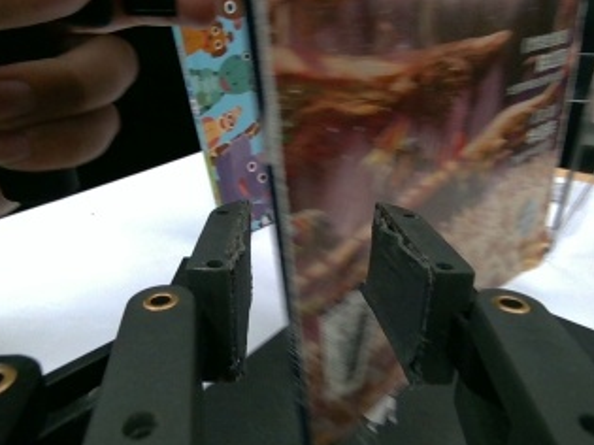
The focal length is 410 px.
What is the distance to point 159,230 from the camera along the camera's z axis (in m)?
0.40

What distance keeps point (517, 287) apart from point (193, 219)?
0.29 metres

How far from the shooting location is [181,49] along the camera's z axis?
0.989 ft

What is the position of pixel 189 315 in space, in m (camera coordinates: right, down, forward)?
(-0.017, 0.015, 0.066)

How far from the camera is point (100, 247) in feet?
1.23

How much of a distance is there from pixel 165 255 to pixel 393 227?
0.29 metres

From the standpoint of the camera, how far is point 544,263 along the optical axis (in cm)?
31.1

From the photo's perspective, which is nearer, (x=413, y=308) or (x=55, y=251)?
(x=413, y=308)

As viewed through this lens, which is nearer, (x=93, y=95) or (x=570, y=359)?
(x=570, y=359)

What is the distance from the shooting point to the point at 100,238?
389 millimetres

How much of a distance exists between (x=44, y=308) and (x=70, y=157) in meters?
0.22

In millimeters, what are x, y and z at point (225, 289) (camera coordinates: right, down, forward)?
(-13, 12, 73)

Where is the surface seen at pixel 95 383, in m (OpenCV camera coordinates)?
(-0.033, 0.027, 0.066)

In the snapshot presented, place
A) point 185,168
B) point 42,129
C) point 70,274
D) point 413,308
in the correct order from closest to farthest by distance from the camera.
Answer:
point 413,308
point 42,129
point 70,274
point 185,168

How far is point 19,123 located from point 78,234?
1.040ft

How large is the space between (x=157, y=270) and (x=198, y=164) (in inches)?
9.63

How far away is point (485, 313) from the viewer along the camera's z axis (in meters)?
0.07

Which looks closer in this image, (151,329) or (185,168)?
(151,329)

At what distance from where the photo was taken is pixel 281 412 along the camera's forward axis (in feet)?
0.60

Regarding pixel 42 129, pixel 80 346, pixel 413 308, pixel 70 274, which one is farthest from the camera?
pixel 70 274

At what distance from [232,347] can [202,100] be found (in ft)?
0.91

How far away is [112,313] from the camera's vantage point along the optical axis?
28.9 centimetres

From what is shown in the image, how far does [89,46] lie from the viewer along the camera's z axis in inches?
4.85
